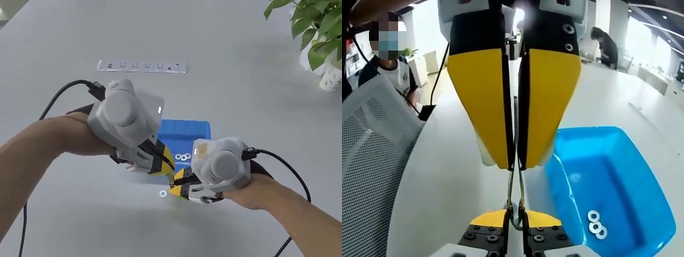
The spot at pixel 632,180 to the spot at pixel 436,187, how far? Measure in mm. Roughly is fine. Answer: 256 mm
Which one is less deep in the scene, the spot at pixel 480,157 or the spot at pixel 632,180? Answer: The spot at pixel 632,180
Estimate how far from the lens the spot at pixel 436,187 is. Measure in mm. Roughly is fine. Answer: 163 mm
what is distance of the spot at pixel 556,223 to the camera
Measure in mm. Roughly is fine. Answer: 74 mm
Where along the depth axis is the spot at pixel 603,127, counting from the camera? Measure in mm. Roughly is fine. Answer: 166 mm
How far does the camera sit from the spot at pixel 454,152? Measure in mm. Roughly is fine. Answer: 212 mm
